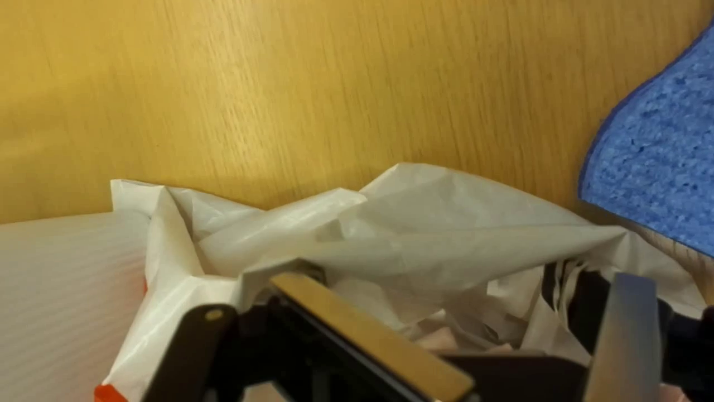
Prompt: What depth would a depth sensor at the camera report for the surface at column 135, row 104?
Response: 0.284 metres

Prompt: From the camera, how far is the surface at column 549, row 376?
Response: 0.080 metres

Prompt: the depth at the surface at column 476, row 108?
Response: 0.199 metres

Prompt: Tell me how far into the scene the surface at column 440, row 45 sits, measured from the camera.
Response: 0.200 metres

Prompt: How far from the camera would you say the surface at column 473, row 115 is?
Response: 0.200 metres

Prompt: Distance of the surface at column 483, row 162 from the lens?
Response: 0.203 metres

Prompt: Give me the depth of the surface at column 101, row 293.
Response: 0.242 metres

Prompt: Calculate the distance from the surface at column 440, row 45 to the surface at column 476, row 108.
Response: 0.035 metres

